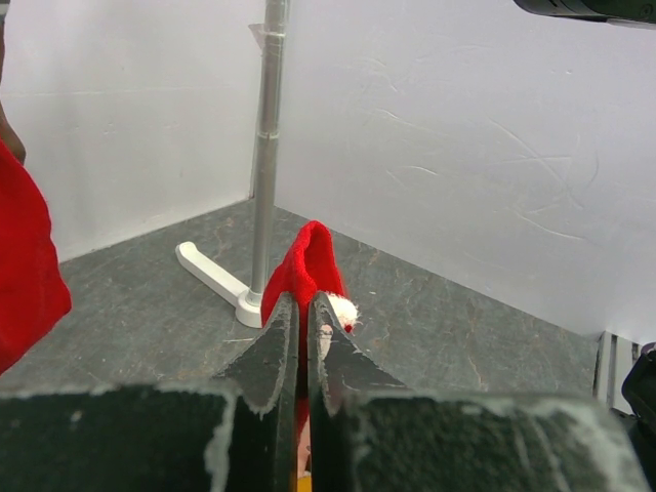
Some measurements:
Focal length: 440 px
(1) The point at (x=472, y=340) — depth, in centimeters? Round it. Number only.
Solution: 65
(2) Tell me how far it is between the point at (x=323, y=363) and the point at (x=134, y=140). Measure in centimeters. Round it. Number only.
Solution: 72
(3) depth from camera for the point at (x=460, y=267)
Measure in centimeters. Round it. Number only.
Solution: 82
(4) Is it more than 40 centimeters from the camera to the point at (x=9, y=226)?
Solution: Nope
